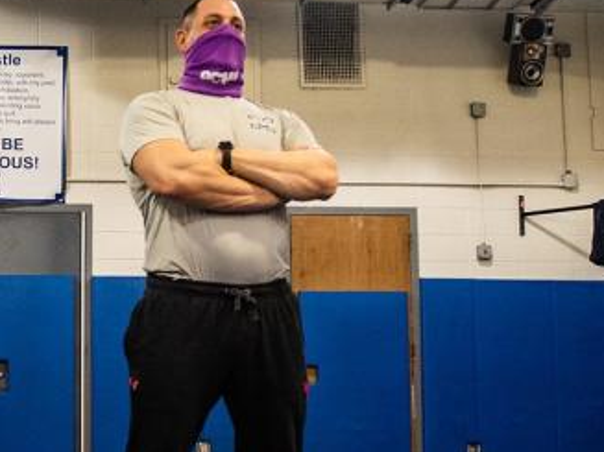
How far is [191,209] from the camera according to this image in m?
2.44

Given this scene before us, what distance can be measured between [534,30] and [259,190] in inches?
252

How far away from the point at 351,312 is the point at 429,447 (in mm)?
1285

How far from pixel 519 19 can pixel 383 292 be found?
2.57m

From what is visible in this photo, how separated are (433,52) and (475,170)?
43.5 inches

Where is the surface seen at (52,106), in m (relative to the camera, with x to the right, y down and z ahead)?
(-2.08, -0.99, 8.12)

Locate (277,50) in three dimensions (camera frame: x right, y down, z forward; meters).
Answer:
(-0.21, -1.49, 8.46)

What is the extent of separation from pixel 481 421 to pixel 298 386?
6.02 metres

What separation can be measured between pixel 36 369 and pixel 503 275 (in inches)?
157

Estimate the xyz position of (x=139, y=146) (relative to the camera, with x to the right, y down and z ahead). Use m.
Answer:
(-0.41, -0.20, 2.45)

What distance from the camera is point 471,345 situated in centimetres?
822

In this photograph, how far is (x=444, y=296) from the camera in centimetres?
827

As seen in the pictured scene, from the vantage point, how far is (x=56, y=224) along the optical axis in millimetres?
8082

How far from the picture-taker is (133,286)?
7.92 metres

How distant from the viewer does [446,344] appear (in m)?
8.20

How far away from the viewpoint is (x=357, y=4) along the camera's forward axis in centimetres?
851

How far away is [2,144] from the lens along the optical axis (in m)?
8.02

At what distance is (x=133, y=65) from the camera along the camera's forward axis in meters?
8.26
